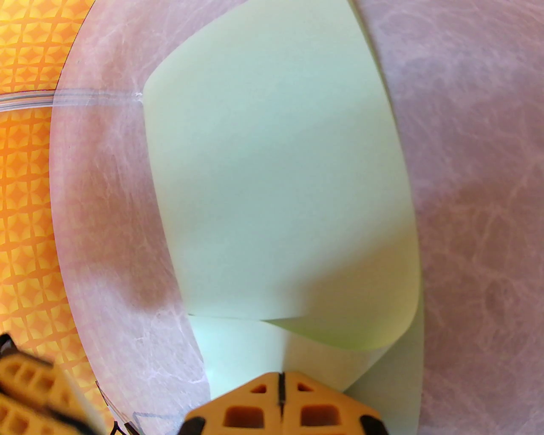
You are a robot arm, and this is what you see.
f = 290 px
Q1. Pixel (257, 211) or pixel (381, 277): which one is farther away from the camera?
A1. pixel (257, 211)

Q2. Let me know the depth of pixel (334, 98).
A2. 6.5cm

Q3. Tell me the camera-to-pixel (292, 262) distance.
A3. 8.1cm

